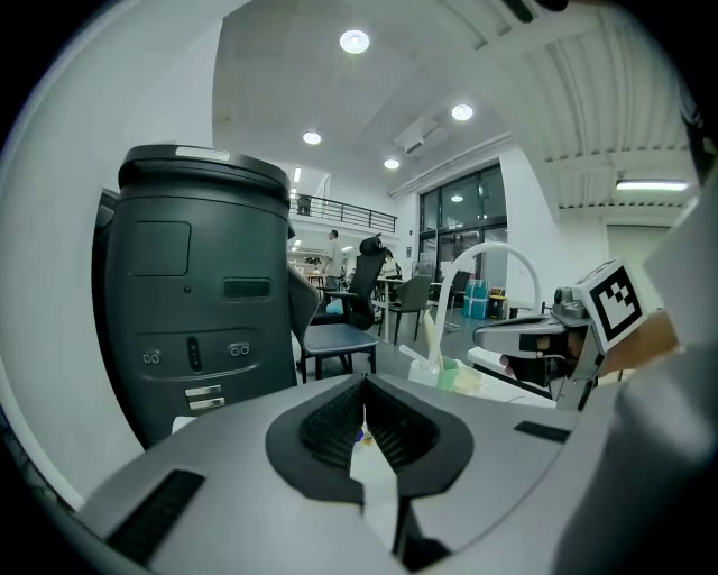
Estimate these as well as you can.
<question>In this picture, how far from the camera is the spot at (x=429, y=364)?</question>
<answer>29.0 centimeters.</answer>
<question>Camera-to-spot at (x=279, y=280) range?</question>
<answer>47.5 centimeters.</answer>
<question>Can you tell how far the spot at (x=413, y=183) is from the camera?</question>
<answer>555.1 centimeters.</answer>
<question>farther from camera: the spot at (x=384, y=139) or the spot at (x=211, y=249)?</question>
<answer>The spot at (x=384, y=139).</answer>
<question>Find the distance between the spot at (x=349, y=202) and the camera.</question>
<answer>581.7 centimeters.</answer>
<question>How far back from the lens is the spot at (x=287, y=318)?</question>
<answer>51.9 centimeters.</answer>
